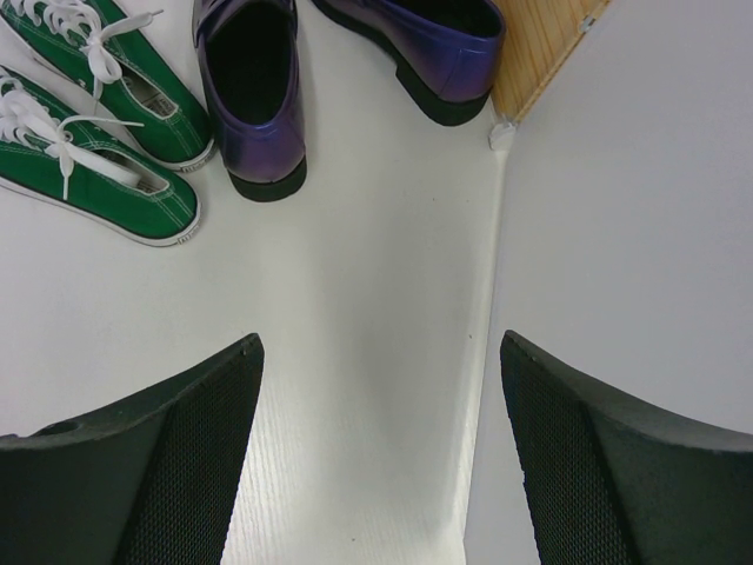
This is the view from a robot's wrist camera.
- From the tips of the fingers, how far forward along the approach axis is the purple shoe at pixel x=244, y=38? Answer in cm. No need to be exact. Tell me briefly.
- Approximately 33 cm.
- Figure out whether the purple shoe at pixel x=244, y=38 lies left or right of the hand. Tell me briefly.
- Should be left.
